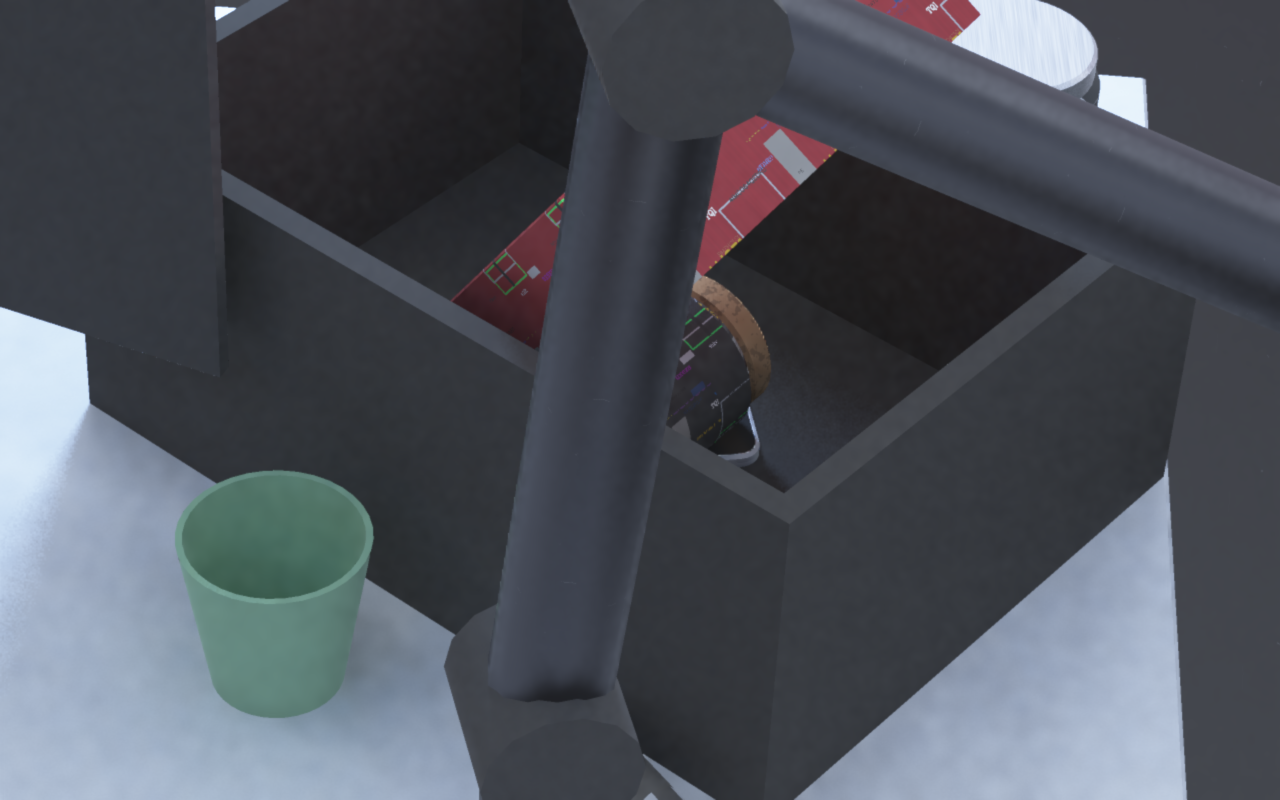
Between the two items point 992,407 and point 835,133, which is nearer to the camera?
point 835,133

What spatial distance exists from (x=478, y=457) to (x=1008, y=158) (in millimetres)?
434

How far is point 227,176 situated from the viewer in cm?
156.0

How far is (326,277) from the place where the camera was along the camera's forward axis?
1530 mm

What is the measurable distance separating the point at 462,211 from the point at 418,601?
0.940ft

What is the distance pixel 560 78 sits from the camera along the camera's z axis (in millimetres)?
1824

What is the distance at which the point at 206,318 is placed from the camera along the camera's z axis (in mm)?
1554

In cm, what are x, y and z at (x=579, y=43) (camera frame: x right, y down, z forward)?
(-3.0, -17.5, 180.1)

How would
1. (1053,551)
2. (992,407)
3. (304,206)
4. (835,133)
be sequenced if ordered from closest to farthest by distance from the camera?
1. (835,133)
2. (992,407)
3. (1053,551)
4. (304,206)

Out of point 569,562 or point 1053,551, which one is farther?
point 1053,551

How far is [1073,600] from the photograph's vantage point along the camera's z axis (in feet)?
5.349

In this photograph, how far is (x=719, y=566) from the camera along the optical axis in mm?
1449

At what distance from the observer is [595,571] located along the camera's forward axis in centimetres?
122.4

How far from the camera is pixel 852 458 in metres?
1.438

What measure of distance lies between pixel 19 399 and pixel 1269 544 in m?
1.192

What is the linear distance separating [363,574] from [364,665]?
7.2 centimetres

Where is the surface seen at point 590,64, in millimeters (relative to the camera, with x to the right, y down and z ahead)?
(-15, -102, 1116)

